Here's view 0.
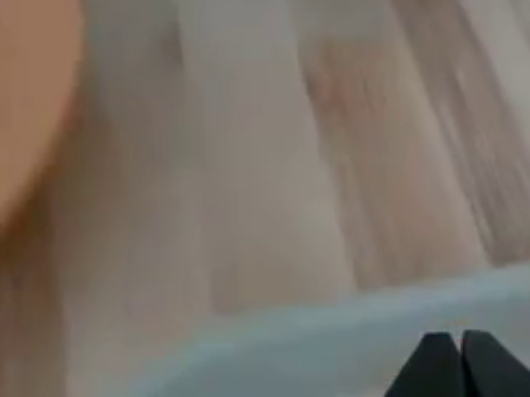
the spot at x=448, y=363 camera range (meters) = 0.09
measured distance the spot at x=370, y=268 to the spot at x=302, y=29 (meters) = 0.10
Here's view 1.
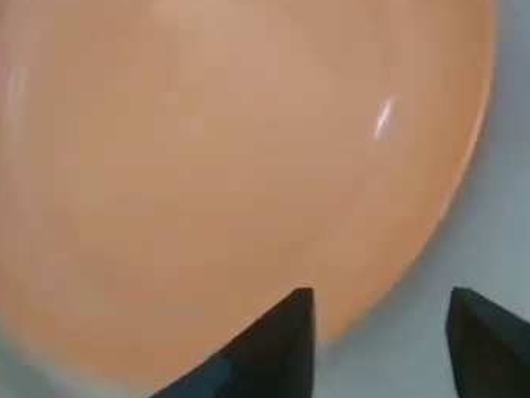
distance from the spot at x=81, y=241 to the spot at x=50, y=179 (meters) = 0.04
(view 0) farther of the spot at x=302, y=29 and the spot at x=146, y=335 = spot at x=302, y=29
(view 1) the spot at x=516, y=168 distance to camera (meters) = 0.18
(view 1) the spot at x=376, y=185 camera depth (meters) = 0.19
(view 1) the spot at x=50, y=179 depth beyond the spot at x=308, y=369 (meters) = 0.17
